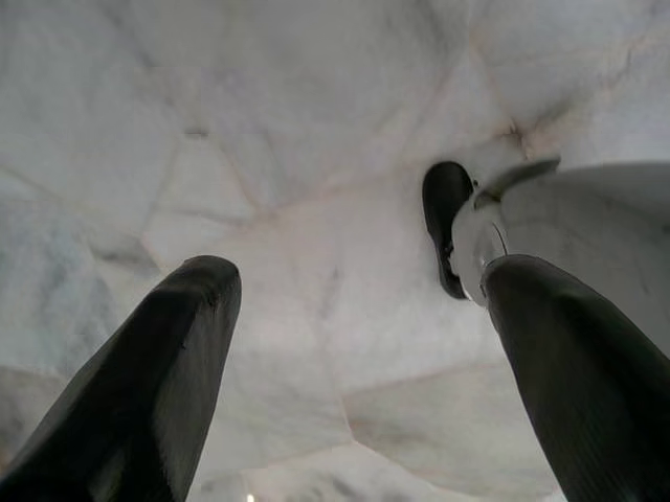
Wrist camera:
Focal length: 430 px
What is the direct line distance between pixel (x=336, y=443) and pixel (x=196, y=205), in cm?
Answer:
I'd say 45 cm.
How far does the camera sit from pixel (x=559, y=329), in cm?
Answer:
Its depth is about 7 cm.
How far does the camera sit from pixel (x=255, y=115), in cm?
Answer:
I'd estimate 60 cm.
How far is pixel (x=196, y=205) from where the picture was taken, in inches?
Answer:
About 25 in from the camera.
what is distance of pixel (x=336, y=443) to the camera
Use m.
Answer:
I'd say 0.70 m.
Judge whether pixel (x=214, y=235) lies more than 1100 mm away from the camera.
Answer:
nope
